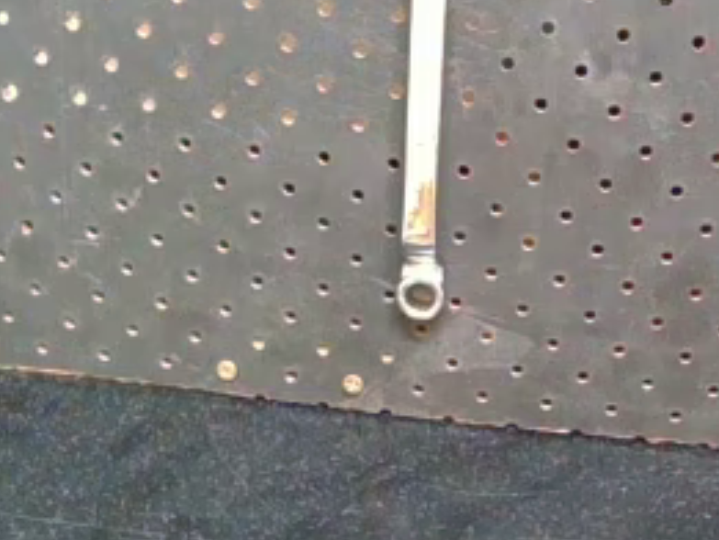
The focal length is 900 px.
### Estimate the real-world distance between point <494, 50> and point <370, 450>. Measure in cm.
Roughly 15.7 centimeters in a straight line.

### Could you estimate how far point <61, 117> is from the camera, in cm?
Maybe 35.9 centimeters.

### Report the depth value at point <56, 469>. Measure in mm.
About 346 millimeters.

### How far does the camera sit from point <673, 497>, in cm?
31.7 centimeters from the camera.

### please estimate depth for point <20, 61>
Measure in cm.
35.5 centimeters, roughly.

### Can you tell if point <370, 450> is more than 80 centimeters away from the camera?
no

